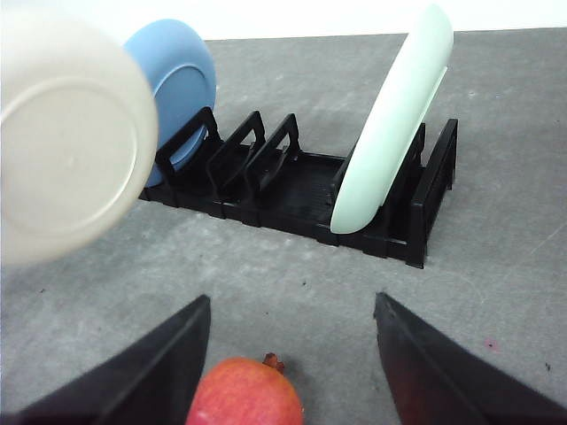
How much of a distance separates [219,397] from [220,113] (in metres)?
0.481

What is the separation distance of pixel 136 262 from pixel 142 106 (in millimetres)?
188

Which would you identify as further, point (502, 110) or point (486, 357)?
point (502, 110)

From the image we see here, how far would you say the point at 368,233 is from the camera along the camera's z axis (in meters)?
0.363

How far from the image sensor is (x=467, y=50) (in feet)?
1.940

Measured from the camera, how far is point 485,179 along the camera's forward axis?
16.09 inches

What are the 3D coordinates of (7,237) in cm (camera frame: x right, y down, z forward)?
(-19.1, 1.8, 27.1)

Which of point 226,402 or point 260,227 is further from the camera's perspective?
point 260,227

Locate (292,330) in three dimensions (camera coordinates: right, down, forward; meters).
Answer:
(0.001, 0.101, 0.339)

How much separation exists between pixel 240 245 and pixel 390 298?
314 millimetres

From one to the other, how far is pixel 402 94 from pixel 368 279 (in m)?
0.172

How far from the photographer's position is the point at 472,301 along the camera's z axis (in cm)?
32.1

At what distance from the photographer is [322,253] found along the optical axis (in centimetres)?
39.0

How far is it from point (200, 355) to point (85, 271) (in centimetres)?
39.3

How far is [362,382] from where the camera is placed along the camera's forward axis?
296 mm

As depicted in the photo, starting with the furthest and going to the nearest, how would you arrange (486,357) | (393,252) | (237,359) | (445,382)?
(393,252) → (486,357) → (237,359) → (445,382)

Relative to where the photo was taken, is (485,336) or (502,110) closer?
(485,336)

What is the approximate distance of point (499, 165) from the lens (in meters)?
0.418

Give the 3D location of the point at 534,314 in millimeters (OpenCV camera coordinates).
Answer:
(183, 78, 302)

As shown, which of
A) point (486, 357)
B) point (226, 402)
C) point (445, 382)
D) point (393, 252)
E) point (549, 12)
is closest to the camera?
point (445, 382)

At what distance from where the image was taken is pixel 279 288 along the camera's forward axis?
1.221 feet

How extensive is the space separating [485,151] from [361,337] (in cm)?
25.4

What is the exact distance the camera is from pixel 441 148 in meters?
0.343
